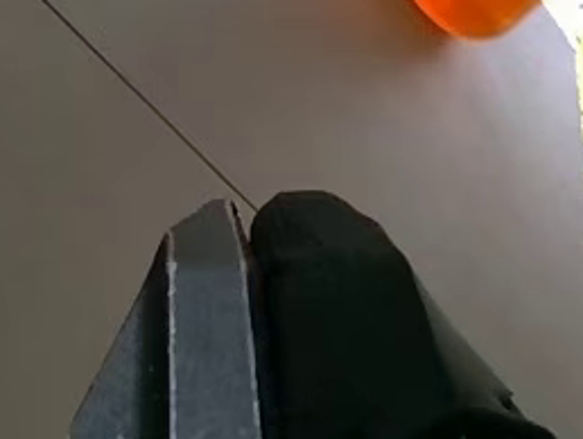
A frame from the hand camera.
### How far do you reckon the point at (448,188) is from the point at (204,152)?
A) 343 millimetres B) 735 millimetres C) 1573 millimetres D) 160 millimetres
D) 160 millimetres

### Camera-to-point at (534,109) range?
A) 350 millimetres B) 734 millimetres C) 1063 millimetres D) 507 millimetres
D) 507 millimetres

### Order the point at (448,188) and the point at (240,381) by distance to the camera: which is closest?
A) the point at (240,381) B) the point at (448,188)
A) the point at (240,381)

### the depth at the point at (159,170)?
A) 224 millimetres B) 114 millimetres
A) 224 millimetres

